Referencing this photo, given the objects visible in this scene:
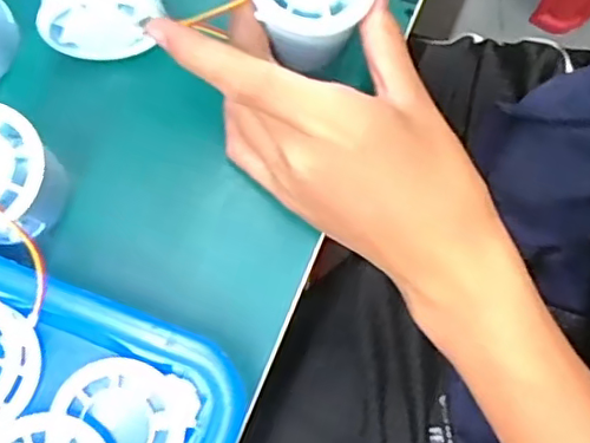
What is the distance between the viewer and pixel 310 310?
489mm

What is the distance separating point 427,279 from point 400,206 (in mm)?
38

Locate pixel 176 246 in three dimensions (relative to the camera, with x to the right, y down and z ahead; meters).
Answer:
(-0.056, 0.012, 0.308)

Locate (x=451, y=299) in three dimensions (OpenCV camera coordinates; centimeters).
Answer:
(6.7, 3.3, 29.1)

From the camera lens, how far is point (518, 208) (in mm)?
441

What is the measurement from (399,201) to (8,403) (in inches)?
7.45

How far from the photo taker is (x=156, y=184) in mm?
307

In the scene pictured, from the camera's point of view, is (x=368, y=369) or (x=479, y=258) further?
(x=368, y=369)

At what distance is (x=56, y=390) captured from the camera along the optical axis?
0.950 feet

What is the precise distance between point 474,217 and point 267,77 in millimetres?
106

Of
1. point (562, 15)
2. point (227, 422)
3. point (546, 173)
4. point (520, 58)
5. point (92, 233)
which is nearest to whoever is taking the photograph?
point (227, 422)

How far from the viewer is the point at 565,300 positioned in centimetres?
40.7

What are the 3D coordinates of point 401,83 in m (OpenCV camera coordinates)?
(0.046, -0.060, 0.288)

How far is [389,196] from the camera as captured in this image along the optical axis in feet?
0.90

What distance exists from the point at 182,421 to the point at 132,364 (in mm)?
33

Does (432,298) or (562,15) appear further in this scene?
(562,15)

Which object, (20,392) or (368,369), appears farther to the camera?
(368,369)

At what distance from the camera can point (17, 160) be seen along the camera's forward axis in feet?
0.87

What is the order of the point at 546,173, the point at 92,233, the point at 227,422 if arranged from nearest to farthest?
the point at 227,422
the point at 92,233
the point at 546,173

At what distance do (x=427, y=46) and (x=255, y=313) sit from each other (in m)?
0.36

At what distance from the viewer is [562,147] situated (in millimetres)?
458

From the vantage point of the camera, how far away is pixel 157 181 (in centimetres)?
30.7

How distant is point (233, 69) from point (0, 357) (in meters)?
0.16
